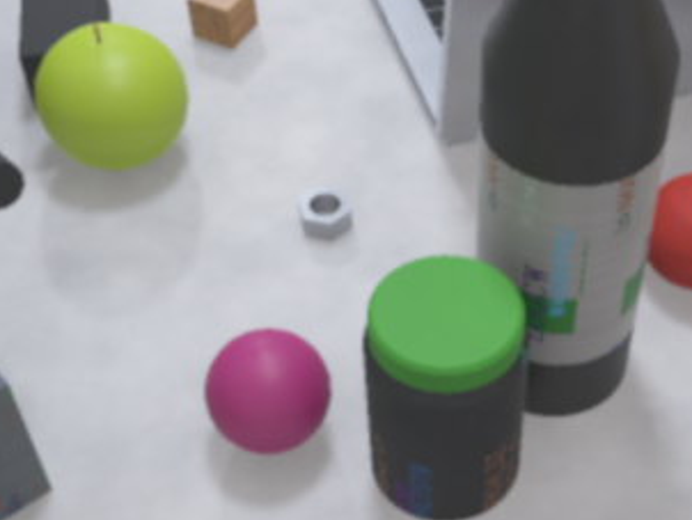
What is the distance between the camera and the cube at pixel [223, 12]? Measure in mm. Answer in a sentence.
The cube at pixel [223, 12] lies at roughly 780 millimetres from the camera.
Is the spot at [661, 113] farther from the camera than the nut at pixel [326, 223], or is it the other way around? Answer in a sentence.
Between the spot at [661, 113] and the nut at pixel [326, 223], the greater distance from the camera belongs to the nut at pixel [326, 223].
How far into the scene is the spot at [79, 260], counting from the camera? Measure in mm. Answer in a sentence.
The distance from the camera to the spot at [79, 260] is 687 millimetres.
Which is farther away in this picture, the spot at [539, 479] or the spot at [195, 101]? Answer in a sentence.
Comparing how far the spot at [539, 479] and the spot at [195, 101] are from the camera, the farther is the spot at [195, 101].
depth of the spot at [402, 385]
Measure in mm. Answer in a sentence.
From the lens, the spot at [402, 385] is about 503 millimetres away.
